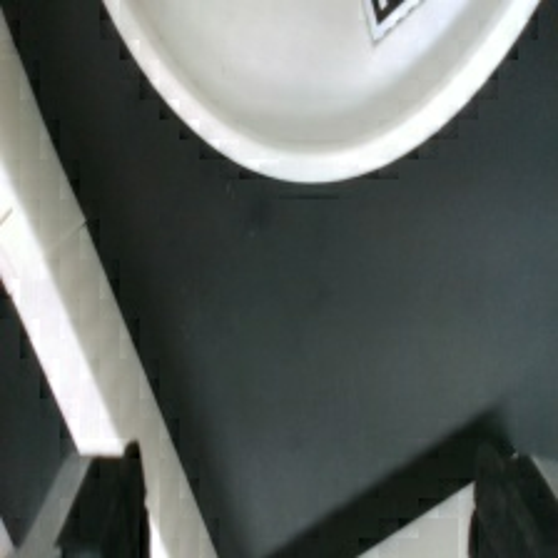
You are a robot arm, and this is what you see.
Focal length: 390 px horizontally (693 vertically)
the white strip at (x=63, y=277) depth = 16.9 centimeters
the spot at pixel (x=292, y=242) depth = 18.0 centimeters
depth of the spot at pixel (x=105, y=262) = 19.2 centimeters
